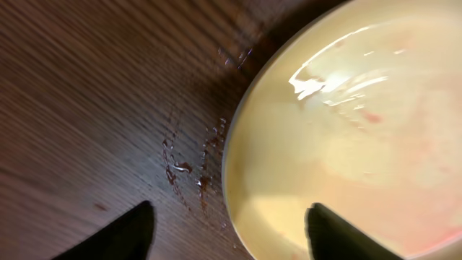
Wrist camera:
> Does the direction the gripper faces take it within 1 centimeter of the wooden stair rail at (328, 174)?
not in view
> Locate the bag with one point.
can't see any bag
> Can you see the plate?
yes
